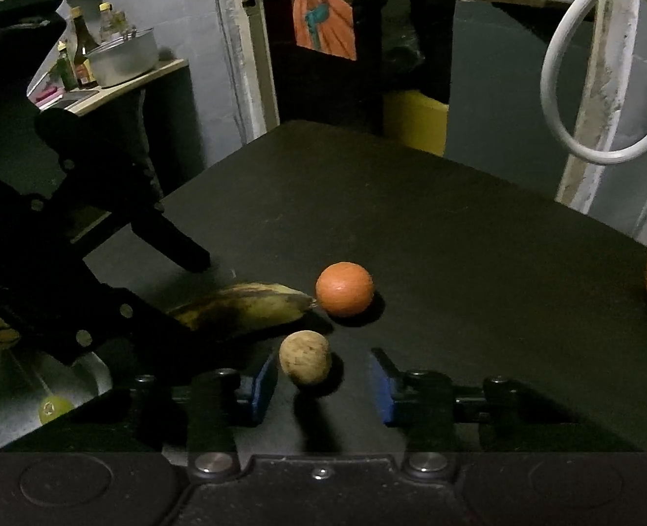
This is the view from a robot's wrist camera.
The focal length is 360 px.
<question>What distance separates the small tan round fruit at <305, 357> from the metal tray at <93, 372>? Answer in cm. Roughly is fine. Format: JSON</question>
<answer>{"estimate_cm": 13}</answer>
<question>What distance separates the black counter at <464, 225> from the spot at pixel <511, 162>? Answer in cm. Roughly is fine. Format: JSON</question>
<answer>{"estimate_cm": 79}</answer>
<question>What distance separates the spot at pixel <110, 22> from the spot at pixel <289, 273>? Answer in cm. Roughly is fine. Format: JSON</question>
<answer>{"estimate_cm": 113}</answer>
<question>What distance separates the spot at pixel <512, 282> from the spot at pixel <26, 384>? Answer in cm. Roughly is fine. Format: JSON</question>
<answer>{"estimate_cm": 36}</answer>
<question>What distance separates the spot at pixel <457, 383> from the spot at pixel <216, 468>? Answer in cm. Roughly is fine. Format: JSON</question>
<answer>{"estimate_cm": 16}</answer>
